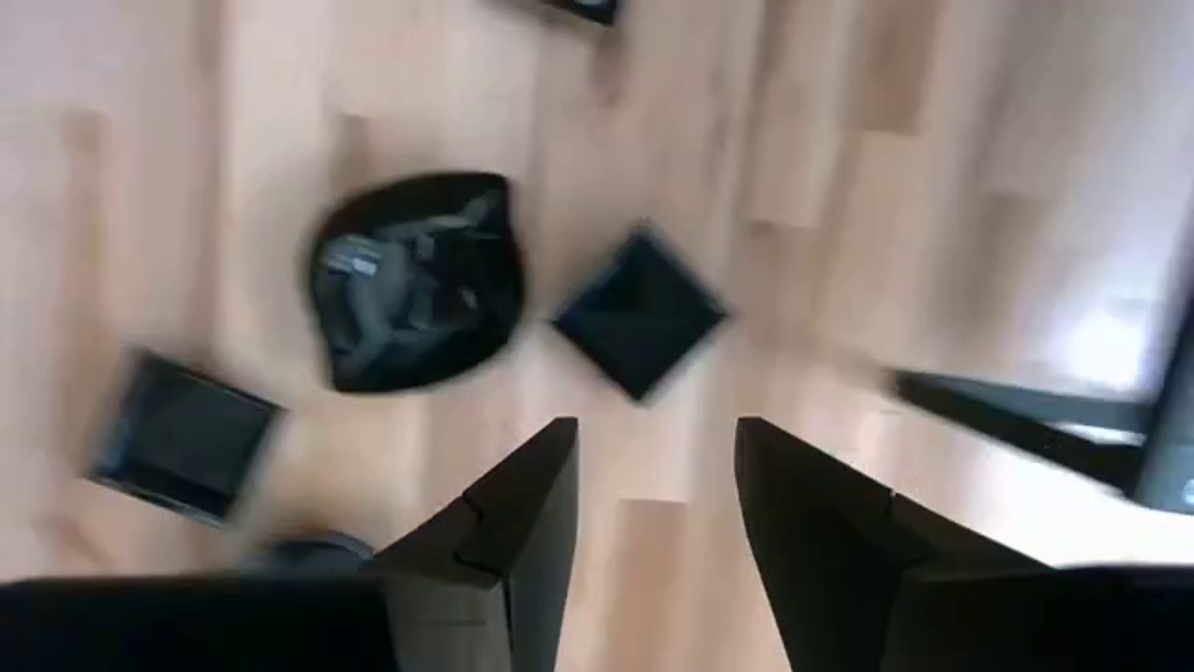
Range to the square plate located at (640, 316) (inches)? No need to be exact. Approximately 11 inches.
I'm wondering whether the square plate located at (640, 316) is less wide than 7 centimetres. Yes.
